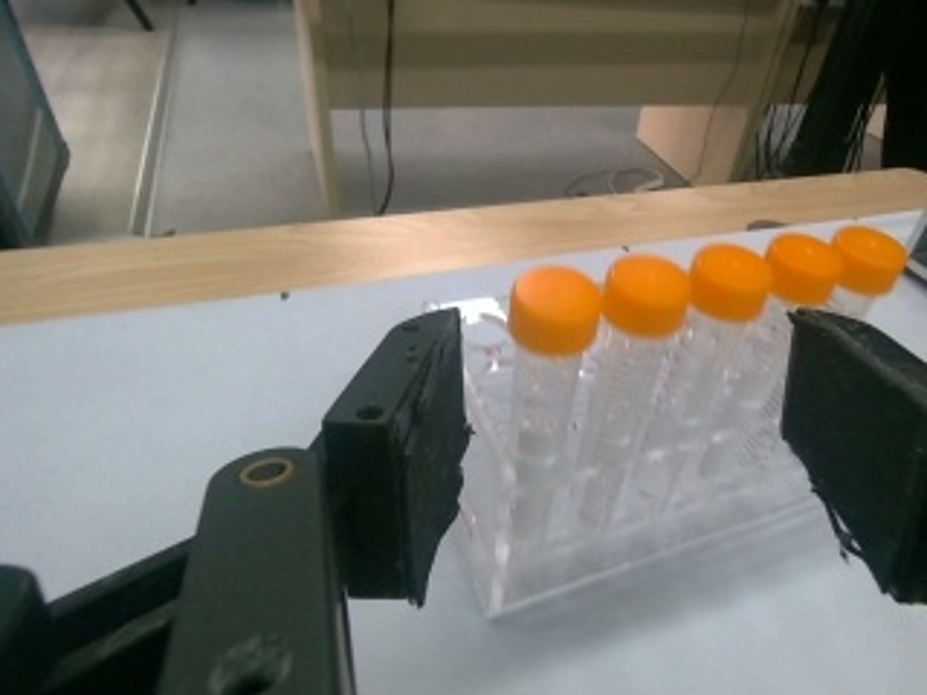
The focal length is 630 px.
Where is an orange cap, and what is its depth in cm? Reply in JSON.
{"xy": [554, 296], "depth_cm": 15.1}
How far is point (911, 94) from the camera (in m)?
1.312
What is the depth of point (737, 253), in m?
0.163
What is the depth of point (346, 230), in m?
0.408
